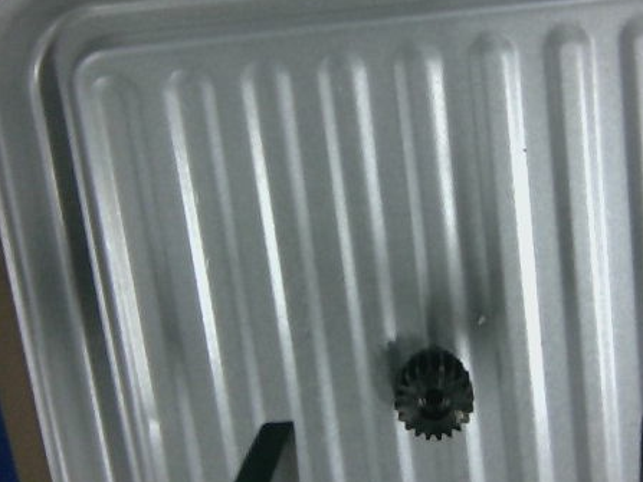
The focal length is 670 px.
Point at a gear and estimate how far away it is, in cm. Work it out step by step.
Location: (433, 390)
Edges: (433, 347), (433, 435)
Size in pixels = 435 - 347 = 88 px
Real size: about 2.3 cm
Depth = focal length * real size / size in pixels = 670 * 2.3 / 88 = 17.5 cm
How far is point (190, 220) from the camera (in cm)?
18.2
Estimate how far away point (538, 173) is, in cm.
18.2
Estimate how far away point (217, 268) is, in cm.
18.4
